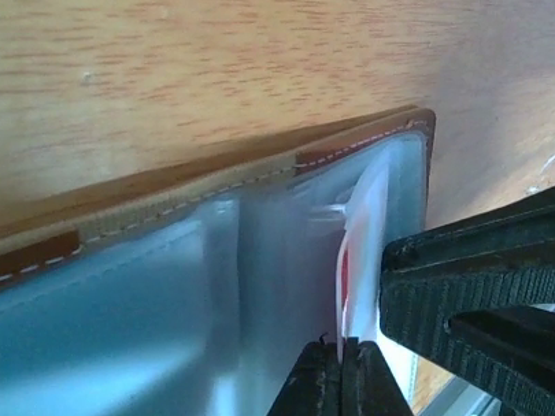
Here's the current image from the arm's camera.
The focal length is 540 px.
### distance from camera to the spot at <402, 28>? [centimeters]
12.2

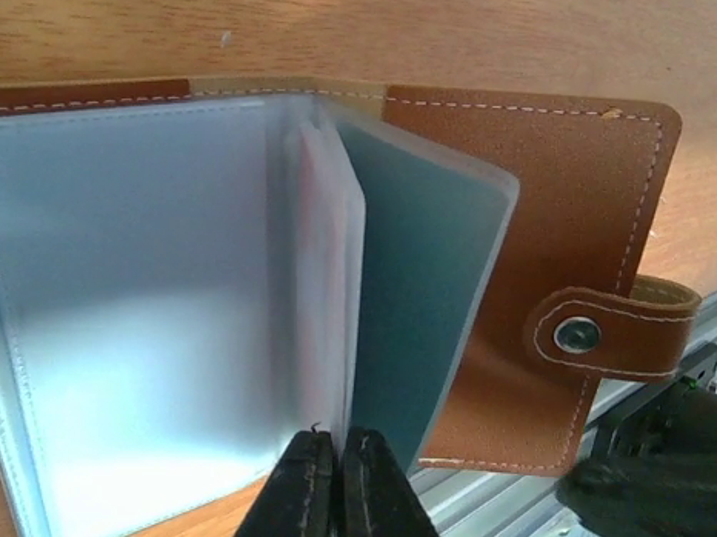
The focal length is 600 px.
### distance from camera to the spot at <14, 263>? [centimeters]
10.4

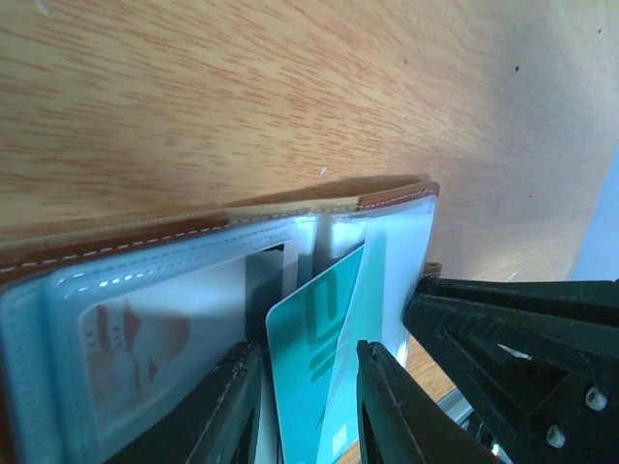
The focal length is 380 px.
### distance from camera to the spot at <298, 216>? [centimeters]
10.0

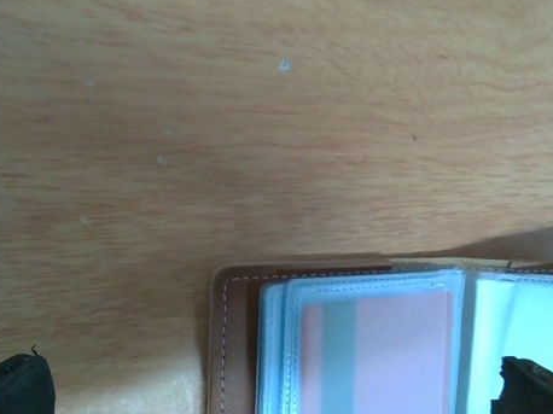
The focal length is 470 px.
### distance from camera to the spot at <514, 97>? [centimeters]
16.8

